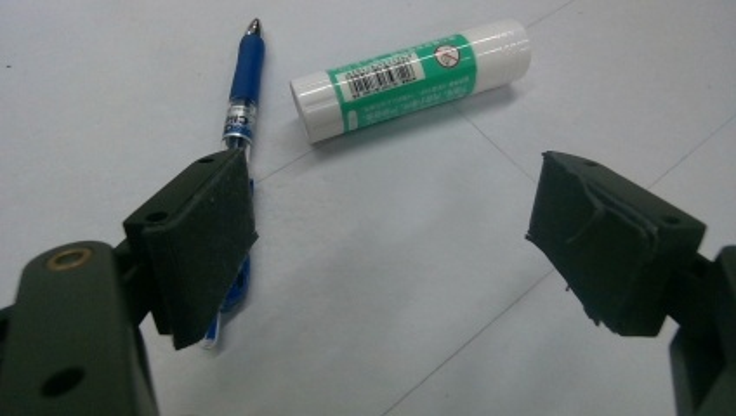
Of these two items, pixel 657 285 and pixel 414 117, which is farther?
pixel 414 117

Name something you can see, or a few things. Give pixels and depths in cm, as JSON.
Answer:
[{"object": "blue pen", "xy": [242, 92], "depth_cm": 15.6}]

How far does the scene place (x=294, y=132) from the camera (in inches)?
6.25

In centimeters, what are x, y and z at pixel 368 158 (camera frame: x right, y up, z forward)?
(0.0, 2.0, 15.3)

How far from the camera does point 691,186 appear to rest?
0.144 meters

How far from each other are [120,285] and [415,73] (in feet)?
0.391

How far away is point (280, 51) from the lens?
0.180m

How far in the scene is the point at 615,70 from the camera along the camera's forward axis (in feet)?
0.564

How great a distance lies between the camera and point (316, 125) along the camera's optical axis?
5.55 inches

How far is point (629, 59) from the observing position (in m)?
0.175

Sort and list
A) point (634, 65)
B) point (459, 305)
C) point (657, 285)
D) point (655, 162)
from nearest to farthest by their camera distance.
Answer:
point (657, 285)
point (459, 305)
point (655, 162)
point (634, 65)

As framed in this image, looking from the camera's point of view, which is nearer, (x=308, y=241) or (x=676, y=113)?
(x=308, y=241)

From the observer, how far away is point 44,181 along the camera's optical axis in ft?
0.489

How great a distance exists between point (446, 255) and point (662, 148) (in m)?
0.102

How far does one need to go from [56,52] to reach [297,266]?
0.166 m

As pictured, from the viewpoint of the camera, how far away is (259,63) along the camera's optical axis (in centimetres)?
16.9

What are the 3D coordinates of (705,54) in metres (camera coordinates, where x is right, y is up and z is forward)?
(0.158, 0.072, 0.176)

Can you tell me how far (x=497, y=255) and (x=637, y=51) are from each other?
0.428ft
